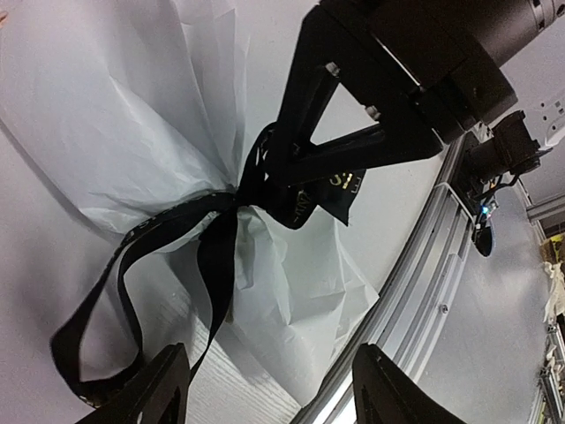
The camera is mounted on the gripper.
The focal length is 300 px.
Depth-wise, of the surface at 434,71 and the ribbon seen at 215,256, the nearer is the surface at 434,71.
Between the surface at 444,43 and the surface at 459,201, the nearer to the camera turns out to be the surface at 444,43.
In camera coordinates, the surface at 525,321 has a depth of 40.7 centimetres.
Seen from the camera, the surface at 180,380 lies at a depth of 8.6 centimetres.
